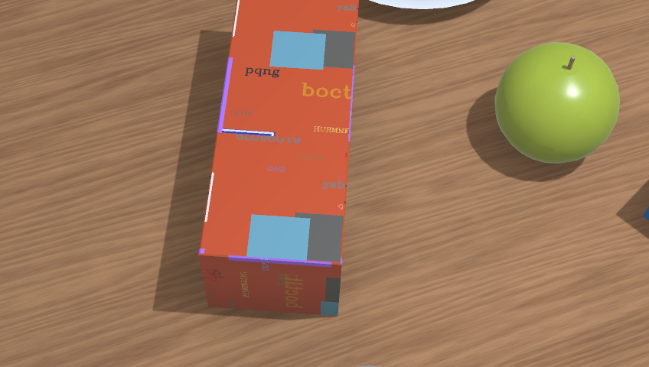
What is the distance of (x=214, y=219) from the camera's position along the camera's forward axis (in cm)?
52.1

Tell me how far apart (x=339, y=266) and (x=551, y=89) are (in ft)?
0.548

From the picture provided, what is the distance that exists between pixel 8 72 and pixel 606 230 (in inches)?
15.48

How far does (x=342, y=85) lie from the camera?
0.569m

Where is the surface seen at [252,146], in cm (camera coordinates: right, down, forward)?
(-4.0, -2.0, 54.5)

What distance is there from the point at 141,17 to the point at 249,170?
0.640 feet

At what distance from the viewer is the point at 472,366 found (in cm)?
55.0

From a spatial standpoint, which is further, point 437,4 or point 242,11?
point 437,4

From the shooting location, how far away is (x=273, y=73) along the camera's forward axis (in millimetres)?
572

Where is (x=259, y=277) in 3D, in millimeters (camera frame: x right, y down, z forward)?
(-35, 50, 529)

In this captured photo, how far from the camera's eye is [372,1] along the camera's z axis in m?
0.663

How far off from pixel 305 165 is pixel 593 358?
0.193 metres

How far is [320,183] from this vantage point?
534mm

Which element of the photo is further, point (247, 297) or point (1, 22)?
point (1, 22)

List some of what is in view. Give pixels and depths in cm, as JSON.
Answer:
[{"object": "box", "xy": [282, 159], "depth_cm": 54.1}]

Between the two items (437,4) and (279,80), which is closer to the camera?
(279,80)

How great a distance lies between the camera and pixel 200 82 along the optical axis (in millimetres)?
649

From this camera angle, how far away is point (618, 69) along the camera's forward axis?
66.2 cm
